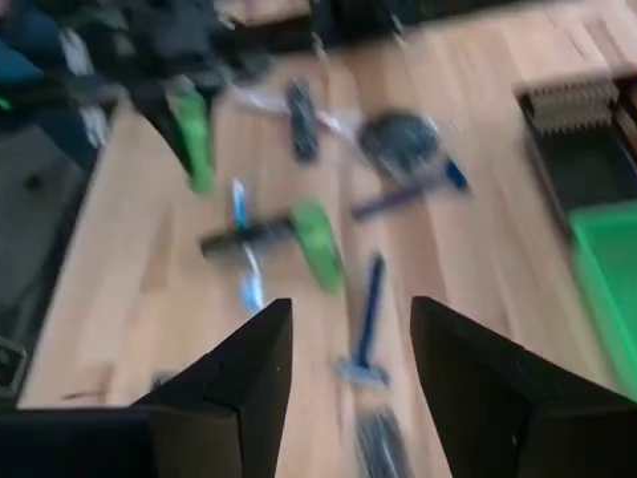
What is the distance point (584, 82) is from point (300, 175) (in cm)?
29.0

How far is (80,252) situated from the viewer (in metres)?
0.485

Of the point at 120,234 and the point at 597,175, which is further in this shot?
the point at 120,234

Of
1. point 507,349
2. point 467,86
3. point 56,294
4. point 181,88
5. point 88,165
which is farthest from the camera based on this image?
point 88,165

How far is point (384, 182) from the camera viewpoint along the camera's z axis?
1.477ft

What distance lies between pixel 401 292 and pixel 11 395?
1.215 ft

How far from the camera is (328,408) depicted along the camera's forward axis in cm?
34.0

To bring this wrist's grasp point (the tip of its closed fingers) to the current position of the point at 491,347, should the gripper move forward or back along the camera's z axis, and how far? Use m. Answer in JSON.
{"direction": "back", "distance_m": 0.033}

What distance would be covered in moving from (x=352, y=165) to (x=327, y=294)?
0.509ft

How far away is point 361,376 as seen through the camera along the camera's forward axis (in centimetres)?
34.6

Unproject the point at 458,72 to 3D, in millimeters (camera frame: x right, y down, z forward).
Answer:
(169, -201, 517)

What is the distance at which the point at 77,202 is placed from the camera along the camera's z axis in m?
0.533

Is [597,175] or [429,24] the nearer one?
[597,175]

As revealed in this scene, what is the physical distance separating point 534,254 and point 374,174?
17.3cm

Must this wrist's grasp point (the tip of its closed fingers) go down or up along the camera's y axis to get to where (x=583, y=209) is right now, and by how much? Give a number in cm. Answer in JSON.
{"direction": "up", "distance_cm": 4.5}

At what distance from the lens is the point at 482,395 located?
70 mm

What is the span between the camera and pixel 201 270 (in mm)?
437

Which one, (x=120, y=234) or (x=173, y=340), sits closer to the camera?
(x=173, y=340)

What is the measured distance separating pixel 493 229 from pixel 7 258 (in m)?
1.963

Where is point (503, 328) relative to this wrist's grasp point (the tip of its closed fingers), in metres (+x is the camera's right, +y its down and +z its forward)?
(0.138, 0.053, 0.235)

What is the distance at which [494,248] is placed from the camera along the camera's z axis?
0.384m

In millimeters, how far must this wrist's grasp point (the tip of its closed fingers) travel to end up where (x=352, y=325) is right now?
270

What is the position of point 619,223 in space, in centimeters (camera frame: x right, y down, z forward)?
(22.3, -1.1, 31.8)

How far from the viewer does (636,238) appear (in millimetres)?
331

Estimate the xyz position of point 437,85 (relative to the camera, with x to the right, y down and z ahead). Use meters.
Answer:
(0.142, -0.183, 0.512)

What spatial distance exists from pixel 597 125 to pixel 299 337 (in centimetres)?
36.1

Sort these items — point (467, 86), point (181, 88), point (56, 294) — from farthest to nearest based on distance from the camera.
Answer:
point (467, 86) → point (56, 294) → point (181, 88)
